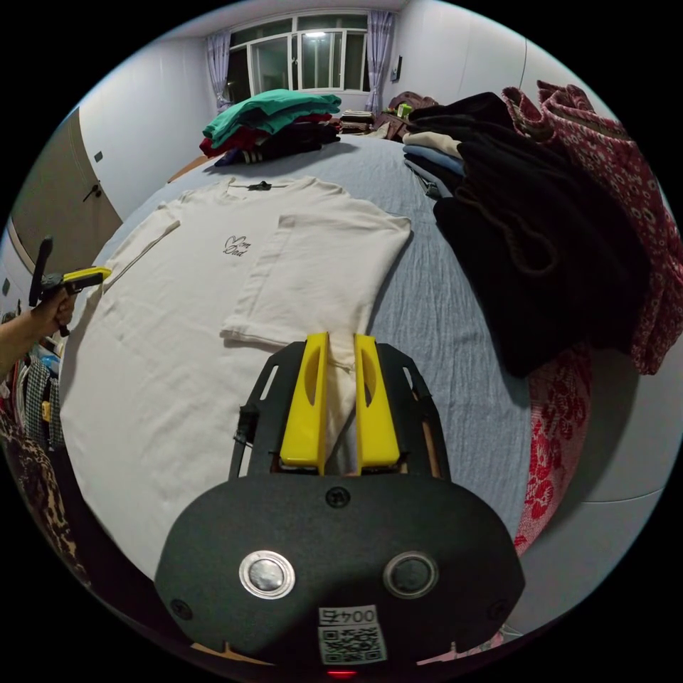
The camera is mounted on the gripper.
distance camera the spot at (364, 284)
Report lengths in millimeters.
Roughly 202 mm from the viewpoint.

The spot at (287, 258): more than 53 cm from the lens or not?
No.

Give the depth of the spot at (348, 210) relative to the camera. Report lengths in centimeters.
Around 27.0 cm.

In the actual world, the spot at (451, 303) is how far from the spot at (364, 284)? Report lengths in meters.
Straight line: 0.107 m.

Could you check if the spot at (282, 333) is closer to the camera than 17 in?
Yes.

